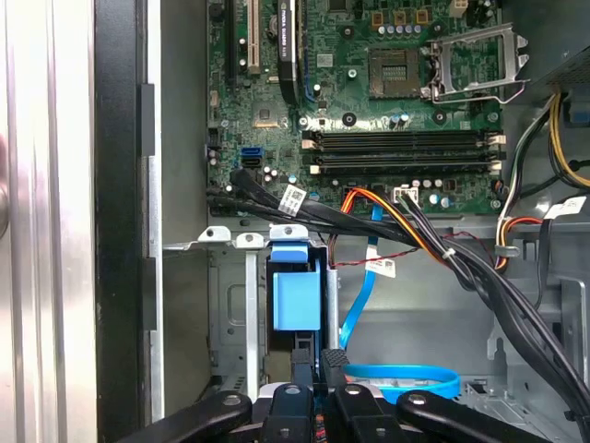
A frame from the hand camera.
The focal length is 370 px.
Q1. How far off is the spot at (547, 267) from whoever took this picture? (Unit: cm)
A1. approx. 23.3 centimeters

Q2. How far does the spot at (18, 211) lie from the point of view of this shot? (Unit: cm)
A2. approx. 34.5 centimeters

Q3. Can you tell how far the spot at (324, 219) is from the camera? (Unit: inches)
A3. approx. 9.7 inches

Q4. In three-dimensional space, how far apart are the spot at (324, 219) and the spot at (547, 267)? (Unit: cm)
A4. approx. 14.6 centimeters

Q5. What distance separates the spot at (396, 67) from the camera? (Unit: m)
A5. approx. 0.309 meters

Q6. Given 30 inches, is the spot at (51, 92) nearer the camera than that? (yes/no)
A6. yes

